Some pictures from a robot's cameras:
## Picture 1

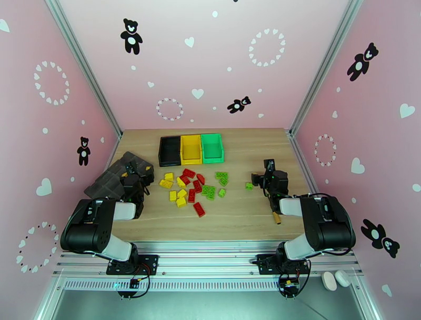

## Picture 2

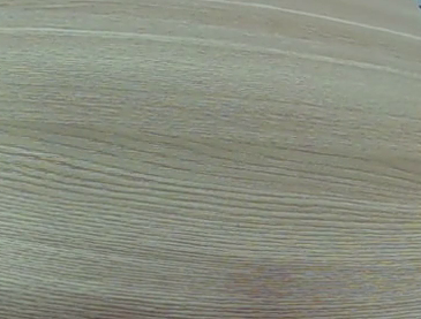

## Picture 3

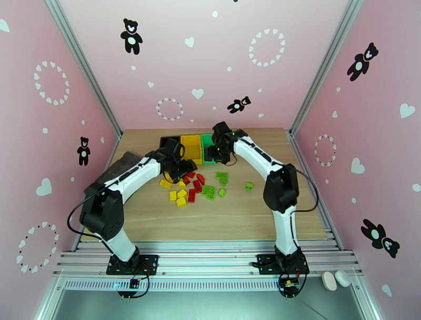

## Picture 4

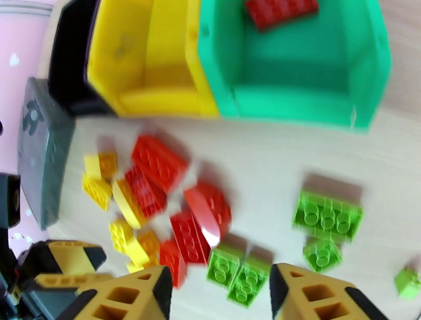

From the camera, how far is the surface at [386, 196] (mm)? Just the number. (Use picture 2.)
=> 230
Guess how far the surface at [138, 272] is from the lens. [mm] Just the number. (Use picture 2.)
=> 178
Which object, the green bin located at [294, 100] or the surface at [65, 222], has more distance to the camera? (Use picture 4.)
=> surface at [65, 222]
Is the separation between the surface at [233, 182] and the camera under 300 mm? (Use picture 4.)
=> yes
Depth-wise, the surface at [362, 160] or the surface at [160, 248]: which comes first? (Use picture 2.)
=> surface at [160, 248]
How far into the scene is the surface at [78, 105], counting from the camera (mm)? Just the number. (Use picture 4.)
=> 238
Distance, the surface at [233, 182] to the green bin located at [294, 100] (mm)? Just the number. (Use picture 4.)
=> 107
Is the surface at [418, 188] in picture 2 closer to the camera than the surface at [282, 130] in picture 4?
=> no
